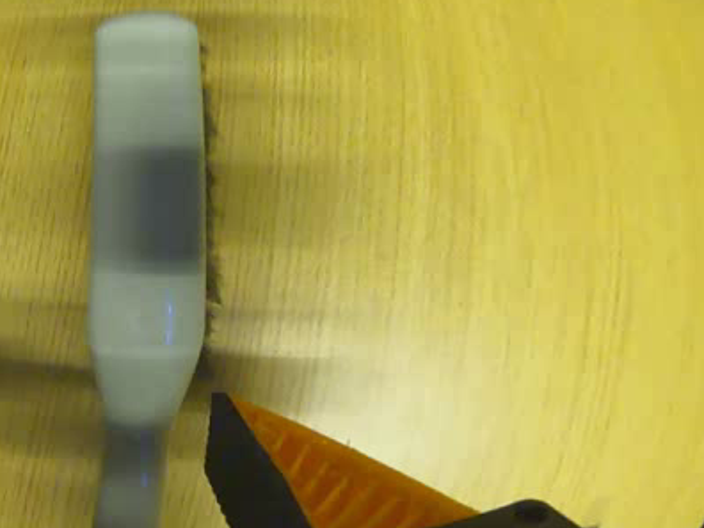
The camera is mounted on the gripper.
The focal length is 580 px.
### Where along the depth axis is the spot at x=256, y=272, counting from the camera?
218 millimetres

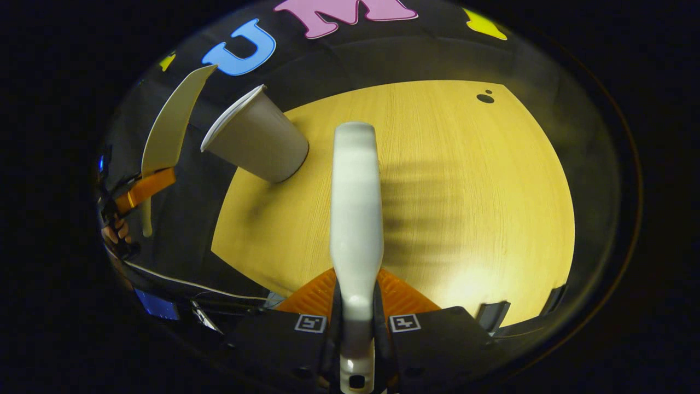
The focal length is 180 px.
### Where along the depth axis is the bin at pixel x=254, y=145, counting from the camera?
318 millimetres

